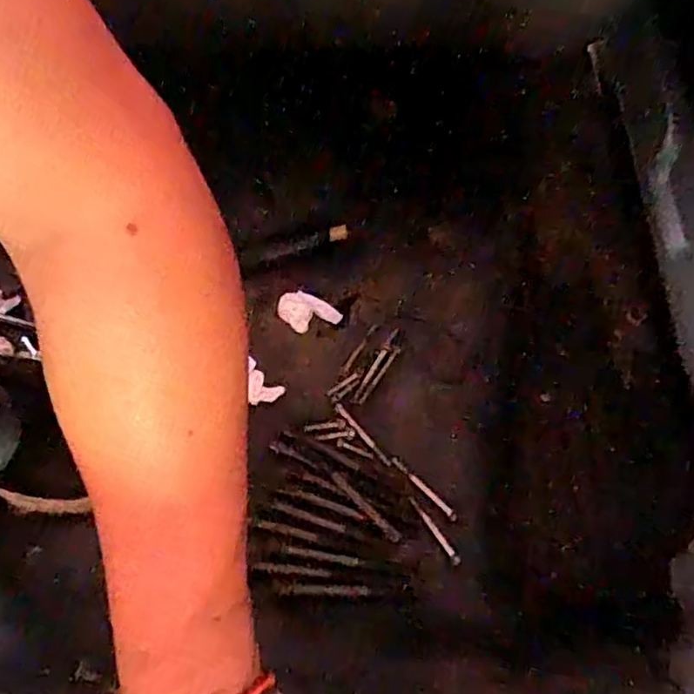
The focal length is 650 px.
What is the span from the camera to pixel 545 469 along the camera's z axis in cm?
54.0

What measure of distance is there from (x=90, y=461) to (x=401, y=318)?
1.206 feet

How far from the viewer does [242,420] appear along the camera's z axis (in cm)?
27.7

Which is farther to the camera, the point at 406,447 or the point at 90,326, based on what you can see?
the point at 406,447

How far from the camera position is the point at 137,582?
273 millimetres

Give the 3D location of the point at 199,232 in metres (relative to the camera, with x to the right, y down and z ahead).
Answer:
(-0.058, -0.045, 0.247)

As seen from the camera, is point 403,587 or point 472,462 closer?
point 403,587

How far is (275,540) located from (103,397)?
28.1 centimetres

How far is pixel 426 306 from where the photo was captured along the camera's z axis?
58.5cm

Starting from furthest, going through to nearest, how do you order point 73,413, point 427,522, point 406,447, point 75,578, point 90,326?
point 406,447 > point 427,522 > point 75,578 > point 73,413 > point 90,326

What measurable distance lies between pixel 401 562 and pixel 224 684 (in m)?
0.221

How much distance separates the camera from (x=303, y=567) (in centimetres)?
48.4

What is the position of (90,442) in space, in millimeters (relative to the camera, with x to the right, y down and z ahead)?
(-105, 39, 261)

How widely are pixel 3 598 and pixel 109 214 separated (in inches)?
13.46

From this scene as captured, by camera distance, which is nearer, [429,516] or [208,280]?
[208,280]

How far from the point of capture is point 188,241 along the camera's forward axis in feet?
0.790

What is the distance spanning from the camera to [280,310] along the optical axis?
0.594 m

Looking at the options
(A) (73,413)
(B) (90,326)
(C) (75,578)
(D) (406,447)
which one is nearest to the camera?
(B) (90,326)

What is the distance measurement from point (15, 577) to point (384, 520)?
26.8cm

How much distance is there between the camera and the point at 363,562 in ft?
1.597

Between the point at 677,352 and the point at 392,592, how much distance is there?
275 mm

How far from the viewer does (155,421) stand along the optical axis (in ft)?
0.812

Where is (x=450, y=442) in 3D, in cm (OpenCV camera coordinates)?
(8.7, 8.1, 56.3)
